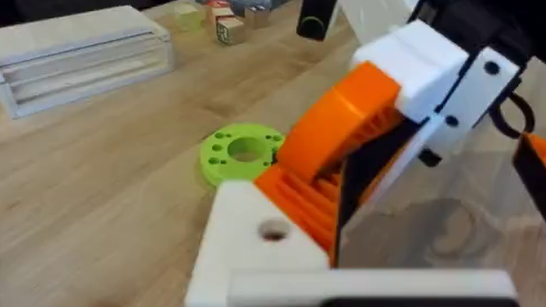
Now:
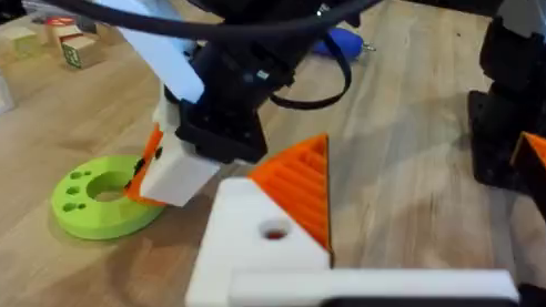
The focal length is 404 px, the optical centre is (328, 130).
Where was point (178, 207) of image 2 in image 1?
hidden
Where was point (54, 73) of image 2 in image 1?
[207, 46]
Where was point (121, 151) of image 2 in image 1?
[253, 121]
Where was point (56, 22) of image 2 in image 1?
[214, 4]
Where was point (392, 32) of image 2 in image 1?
hidden
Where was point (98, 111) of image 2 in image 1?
[237, 83]
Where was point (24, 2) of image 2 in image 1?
out of view
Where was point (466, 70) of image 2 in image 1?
out of view
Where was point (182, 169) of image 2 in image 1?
hidden
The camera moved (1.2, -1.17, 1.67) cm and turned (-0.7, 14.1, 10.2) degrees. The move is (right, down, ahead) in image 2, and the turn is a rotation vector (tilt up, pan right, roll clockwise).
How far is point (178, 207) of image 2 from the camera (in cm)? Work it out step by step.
In image 1: hidden, so can't triangulate
Depth by eye ≈ 36.1 cm
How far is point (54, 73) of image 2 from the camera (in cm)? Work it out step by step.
In image 1: (207, 46)
Lens distortion: small
With the camera's turn undone = (207, 46) rotated by (0.7, -14.1, -10.2) degrees = (72, 66)
Parallax in x = 72 − 54 = 18 px
Pixels from centre = 72 − 328 = -256 px
Depth = (focal length × move right − pixels from centre × move ahead) / parallax = (404 × 1.2 − (-256) × 1.67) / 18 = (484.8 − (-427.52)) / 18 = 912.32 / 18 = 50.7 cm
